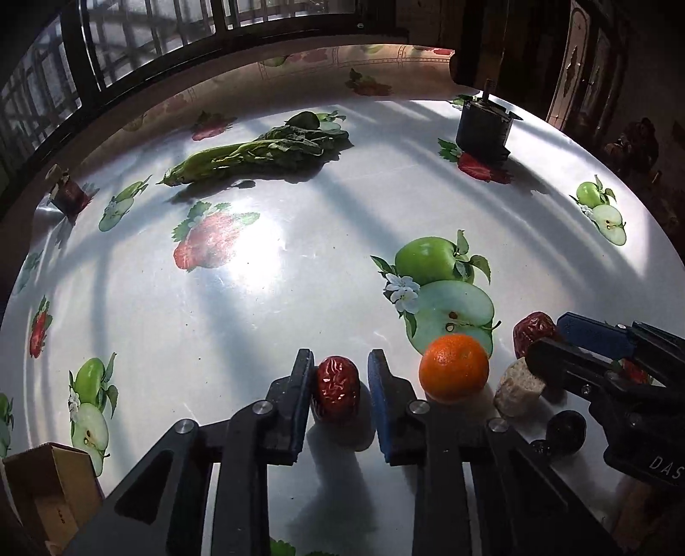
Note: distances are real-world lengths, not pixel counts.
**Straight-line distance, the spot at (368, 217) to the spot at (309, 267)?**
5.8cm

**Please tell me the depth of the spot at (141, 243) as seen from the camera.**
18.4cm

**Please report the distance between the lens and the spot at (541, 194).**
20.0cm

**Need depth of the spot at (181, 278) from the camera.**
16.0cm

